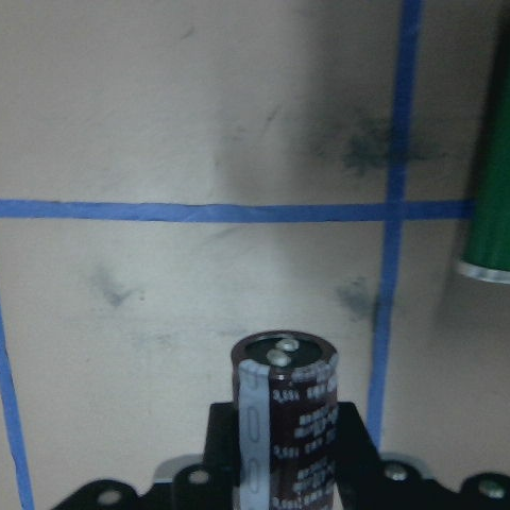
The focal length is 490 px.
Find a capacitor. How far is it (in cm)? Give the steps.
Pixel: (284, 369)
Opposite edges: (238, 420), (336, 420)
Size in pixels = 336 - 238 = 98 px
Actual size ≈ 2.6 cm
Depth = focal length · actual size / size in pixels = 490 · 2.6 / 98 = 13.0 cm
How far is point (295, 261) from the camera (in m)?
0.290
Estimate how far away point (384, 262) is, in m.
0.287
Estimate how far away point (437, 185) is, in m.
0.269
